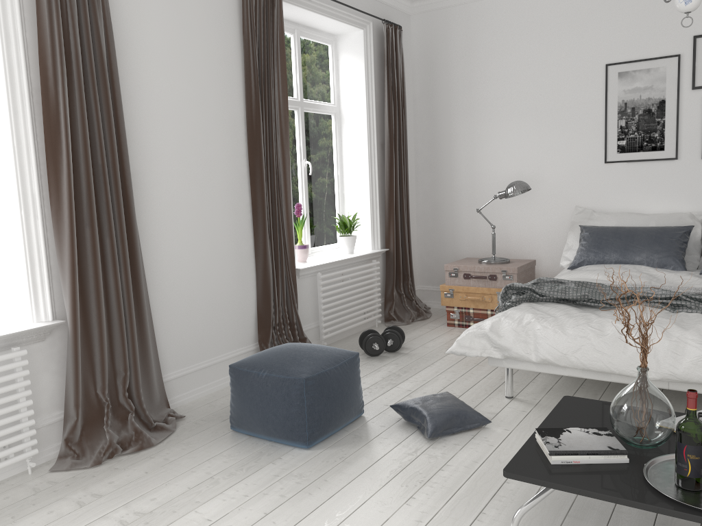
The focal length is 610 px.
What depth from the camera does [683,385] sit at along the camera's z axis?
2958 mm

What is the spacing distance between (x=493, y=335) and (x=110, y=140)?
7.44 ft

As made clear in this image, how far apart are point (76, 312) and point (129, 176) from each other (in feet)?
2.48

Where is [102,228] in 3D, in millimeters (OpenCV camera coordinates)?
(-1251, -174, 3062)

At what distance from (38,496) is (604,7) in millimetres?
5197

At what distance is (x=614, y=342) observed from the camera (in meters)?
3.07

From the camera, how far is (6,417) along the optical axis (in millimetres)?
2811

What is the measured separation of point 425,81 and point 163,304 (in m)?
3.62

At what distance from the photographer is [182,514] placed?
2419mm

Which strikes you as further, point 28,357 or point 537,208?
point 537,208

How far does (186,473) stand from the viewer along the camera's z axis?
9.10 feet

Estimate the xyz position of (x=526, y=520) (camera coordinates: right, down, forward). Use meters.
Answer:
(0.66, 0.97, 2.28)

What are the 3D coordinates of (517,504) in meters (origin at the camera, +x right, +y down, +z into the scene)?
(0.65, 0.95, 2.39)

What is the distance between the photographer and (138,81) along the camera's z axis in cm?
335

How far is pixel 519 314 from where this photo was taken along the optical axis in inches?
136

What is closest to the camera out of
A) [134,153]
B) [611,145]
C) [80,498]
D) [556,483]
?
[556,483]

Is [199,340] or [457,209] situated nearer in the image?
[199,340]

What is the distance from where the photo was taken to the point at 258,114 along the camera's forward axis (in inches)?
159

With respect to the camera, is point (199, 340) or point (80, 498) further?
point (199, 340)

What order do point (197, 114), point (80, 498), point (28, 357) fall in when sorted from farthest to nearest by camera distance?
1. point (197, 114)
2. point (28, 357)
3. point (80, 498)

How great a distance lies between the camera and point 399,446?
2.96m

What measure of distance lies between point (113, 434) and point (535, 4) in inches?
187

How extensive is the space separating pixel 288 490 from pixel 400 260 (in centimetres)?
331
